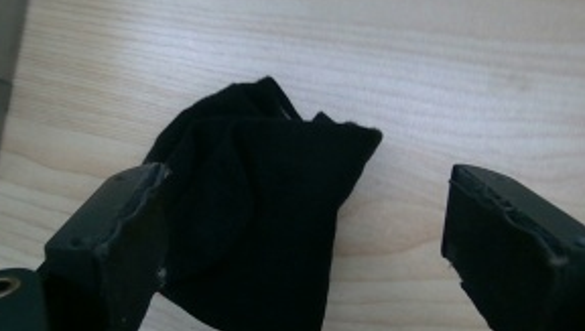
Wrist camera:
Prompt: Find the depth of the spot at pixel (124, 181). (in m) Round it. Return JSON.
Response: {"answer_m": 0.09}

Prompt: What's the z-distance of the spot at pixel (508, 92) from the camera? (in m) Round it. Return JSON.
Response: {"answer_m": 0.20}

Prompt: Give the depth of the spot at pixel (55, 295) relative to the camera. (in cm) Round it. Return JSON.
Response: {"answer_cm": 7}

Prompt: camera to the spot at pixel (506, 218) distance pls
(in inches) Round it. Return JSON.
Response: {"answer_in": 3}

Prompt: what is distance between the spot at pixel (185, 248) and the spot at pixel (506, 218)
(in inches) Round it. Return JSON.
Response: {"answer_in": 5}

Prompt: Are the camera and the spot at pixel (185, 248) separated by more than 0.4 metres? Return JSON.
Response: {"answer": false}

